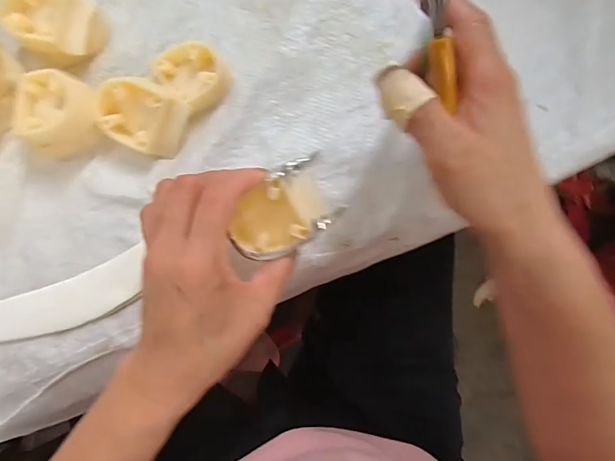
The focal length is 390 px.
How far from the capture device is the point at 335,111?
0.30 m

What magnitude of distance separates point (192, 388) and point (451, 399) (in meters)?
0.33

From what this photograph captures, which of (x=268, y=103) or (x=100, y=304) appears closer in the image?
(x=100, y=304)

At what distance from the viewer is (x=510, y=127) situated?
7.43 inches

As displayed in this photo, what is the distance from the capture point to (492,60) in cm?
18.9

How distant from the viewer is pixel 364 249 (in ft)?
0.97

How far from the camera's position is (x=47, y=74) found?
0.26 metres

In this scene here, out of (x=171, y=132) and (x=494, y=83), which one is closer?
(x=494, y=83)

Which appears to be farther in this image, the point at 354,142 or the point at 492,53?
the point at 354,142

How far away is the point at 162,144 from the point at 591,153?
0.31 meters

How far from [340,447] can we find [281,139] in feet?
0.79

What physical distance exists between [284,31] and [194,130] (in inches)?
4.28

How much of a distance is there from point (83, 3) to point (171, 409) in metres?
0.29

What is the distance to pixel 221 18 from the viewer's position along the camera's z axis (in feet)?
1.02

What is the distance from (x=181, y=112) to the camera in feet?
0.92

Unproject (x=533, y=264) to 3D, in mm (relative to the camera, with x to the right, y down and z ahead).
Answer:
(111, 17, 201)

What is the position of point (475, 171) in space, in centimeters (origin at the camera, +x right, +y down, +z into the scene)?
(7.7, -2.7, 18.5)

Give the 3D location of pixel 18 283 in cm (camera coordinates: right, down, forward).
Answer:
(-21.7, 4.0, 27.8)

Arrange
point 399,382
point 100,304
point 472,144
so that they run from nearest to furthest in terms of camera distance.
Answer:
point 472,144 → point 100,304 → point 399,382

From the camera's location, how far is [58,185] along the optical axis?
0.29 metres

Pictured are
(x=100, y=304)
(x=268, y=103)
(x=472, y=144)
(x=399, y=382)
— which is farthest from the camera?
(x=399, y=382)

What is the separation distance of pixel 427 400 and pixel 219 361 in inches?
11.06

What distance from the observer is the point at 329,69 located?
1.001 ft
